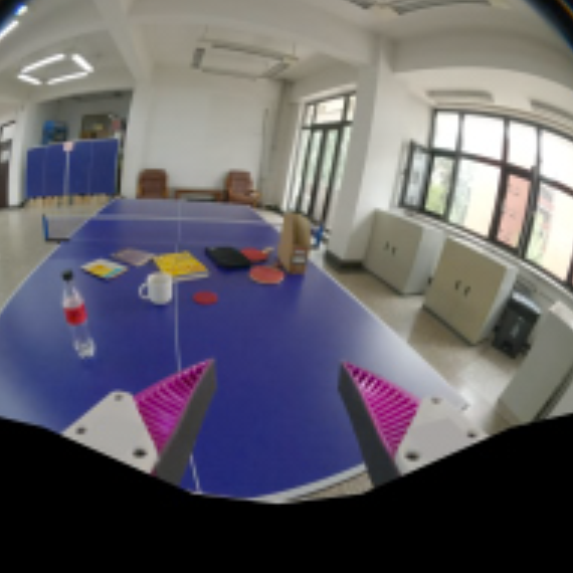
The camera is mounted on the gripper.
Q1. Which of the blue table at 242,381 and the point at 432,200 is at the greater distance from the camera?
A1. the point at 432,200

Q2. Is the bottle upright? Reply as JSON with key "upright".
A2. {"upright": true}

Q3. What's the range from the camera to the small red disc at 206,300? Measure in m.
A3. about 0.93 meters

Q4. depth of the point at 363,254
Measure in m.
A4. about 3.88 meters

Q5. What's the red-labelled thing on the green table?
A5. The table is blue, and the red-labelled thing on it is a clear bottle.

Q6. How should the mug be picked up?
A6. By its handle, keeping it level

Q7. What distance separates the yellow sheet at 179,263 from the camera? Measure in m.
A7. about 1.13 meters

